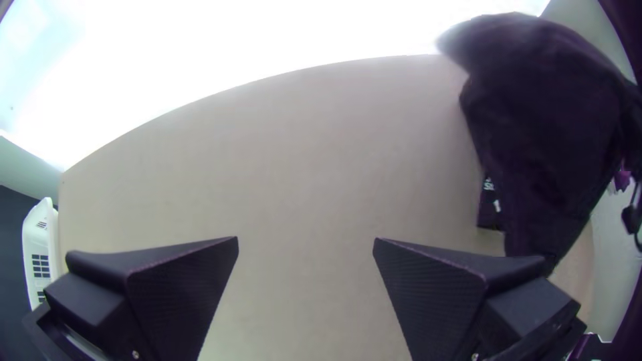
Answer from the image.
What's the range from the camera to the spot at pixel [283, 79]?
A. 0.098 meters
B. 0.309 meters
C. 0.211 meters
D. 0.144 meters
B
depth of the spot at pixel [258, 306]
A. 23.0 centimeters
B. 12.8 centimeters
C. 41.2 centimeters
A
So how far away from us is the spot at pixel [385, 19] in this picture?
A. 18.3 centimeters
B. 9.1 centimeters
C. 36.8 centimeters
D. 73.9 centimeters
C
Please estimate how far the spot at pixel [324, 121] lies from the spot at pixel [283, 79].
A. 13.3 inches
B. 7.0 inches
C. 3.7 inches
C
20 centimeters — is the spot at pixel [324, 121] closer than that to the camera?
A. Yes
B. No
B
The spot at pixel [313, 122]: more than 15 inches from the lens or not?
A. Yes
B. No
B
